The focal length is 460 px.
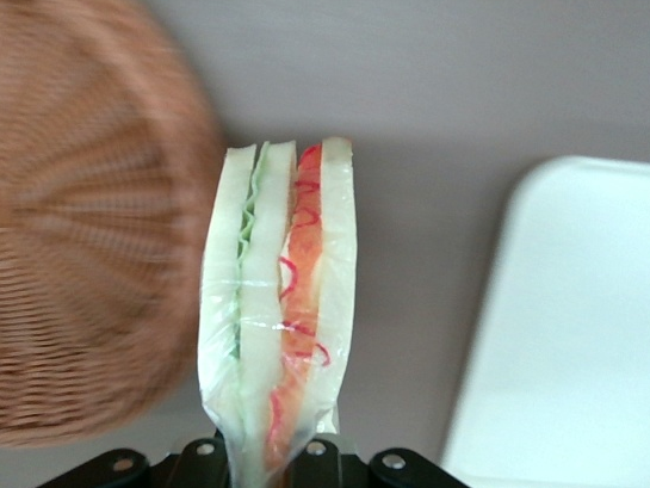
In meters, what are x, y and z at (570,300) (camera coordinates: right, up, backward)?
(0.160, -0.037, -0.305)

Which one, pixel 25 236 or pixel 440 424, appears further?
pixel 440 424

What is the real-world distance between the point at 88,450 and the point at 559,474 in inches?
14.27

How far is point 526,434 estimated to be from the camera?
0.340 meters

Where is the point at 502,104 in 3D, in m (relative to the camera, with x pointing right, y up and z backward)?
(0.099, 0.078, -0.265)

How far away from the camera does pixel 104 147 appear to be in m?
0.255

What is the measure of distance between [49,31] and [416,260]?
0.241 m

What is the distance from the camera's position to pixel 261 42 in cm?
25.1

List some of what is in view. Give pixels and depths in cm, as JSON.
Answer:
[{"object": "sandwich", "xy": [280, 316], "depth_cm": 12.2}, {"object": "reddish-brown wicker basket", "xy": [37, 208], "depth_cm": 26.4}, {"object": "cream-beige tray", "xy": [590, 339], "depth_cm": 31.6}]

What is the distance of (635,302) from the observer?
307 mm

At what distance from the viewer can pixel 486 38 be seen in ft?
0.833

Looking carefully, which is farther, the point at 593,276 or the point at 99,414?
the point at 593,276

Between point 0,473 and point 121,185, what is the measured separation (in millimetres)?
270

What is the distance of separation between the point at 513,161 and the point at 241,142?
159 mm

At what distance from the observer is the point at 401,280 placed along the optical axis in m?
0.300

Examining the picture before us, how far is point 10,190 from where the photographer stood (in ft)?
0.854

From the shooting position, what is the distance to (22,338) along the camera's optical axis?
0.960 ft
